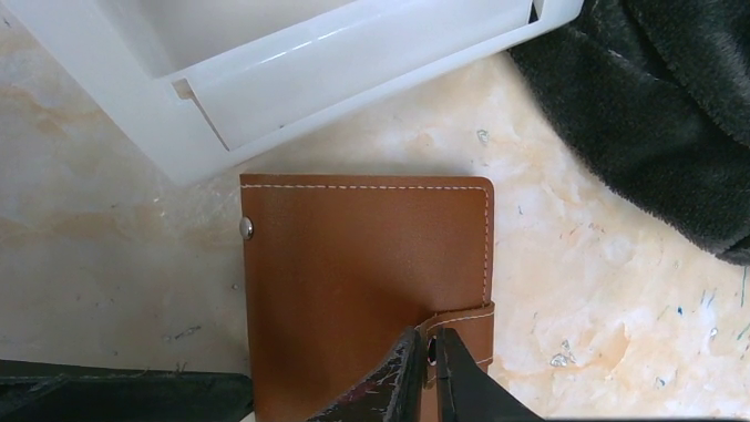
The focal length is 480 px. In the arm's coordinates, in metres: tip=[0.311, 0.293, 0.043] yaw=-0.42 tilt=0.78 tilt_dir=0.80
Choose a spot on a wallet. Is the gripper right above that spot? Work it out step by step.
Wallet: at (369, 246)
Where the gripper would land: (409, 315)
Gap right in the picture ≈ -0.018 m
Gap up in the picture ≈ 0.027 m
Picture right, in the arm's axes = (cos(yaw), sin(yaw)) = (cos(-0.42), sin(-0.42)) = (0.913, -0.408)
Picture up, in the arm's axes = (-sin(yaw), cos(yaw)) = (0.408, 0.913)
Move = gap right × picture right + gap up × picture up = -0.018 × (0.913, -0.408) + 0.027 × (0.408, 0.913) = (-0.005, 0.032) m
Goal = tip + move = (0.311, 0.293) + (-0.005, 0.032) = (0.306, 0.325) m
Length of the move = √((-0.005)² + 0.032²) = 0.032 m
Lined up (within 0.02 m)? 0.032 ≥ 0.02, so no
